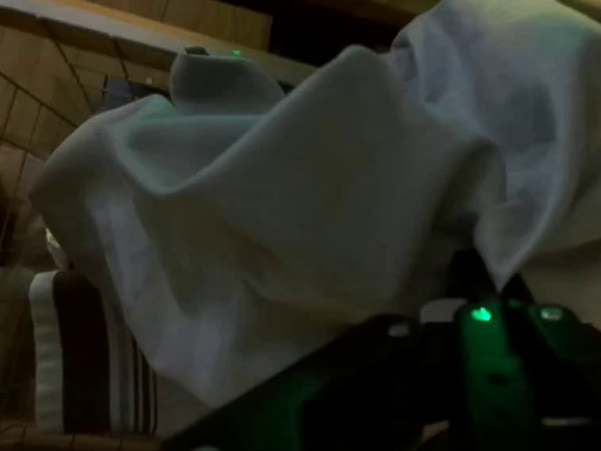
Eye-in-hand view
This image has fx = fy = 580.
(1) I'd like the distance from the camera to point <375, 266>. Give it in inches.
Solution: 6.0 inches
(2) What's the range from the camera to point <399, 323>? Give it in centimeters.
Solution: 11.8 centimeters
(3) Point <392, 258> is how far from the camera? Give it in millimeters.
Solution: 152 millimeters
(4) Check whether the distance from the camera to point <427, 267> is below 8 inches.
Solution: yes
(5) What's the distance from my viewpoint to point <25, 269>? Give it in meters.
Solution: 0.452 meters
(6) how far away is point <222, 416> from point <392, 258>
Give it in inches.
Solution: 2.8 inches
